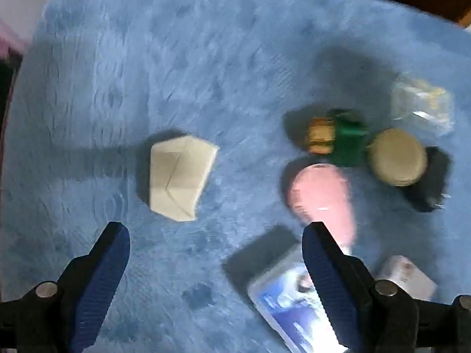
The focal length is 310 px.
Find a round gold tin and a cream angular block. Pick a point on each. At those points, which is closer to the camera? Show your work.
Round gold tin: at (397, 156), depth ≈ 23.3 cm
Cream angular block: at (180, 176), depth ≈ 20.8 cm
Compare the depths: 20.8 < 23.3
Closer to the camera: cream angular block
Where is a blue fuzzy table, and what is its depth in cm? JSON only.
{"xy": [222, 64], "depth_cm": 25.6}
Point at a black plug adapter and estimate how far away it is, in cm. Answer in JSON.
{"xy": [430, 179], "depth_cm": 22.5}
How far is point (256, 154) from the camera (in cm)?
23.9
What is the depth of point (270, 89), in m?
0.254
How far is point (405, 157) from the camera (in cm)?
23.2
